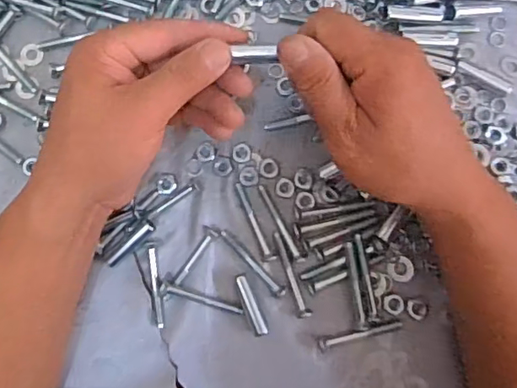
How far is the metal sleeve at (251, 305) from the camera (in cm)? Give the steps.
Edge pixels: (238, 275), (263, 336)
Real size ~ 4.3 cm
Apparent size = sqrt((263 - 238)**2 + (336 - 275)**2) = 66 px
Focal length ~ 540 px
Distance from the camera = focal length * real size / apparent size = 540 * 4.3 / 66 = 35.2 cm
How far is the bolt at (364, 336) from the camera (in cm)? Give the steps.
Edge pixels: (317, 345), (401, 324)
Real size ~ 5.6 cm
Apparent size = sqrt((401 - 317)**2 + (345 - 324)**2) = 87 px
Distance from the camera = focal length * real size / apparent size = 540 * 5.6 / 87 = 34.8 cm
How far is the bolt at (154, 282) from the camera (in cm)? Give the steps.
Edge pixels: (148, 244), (162, 330)
Real size ~ 5.8 cm
Apparent size = sqrt((162 - 148)**2 + (330 - 244)**2) = 87 px
Distance from the camera = focal length * real size / apparent size = 540 * 5.8 / 87 = 36.0 cm
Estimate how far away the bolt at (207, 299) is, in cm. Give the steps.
Edge pixels: (161, 287), (243, 310)
Real size ~ 5.6 cm
Apparent size = sqrt((243 - 161)**2 + (310 - 287)**2) = 85 px
Distance from the camera = focal length * real size / apparent size = 540 * 5.6 / 85 = 35.6 cm
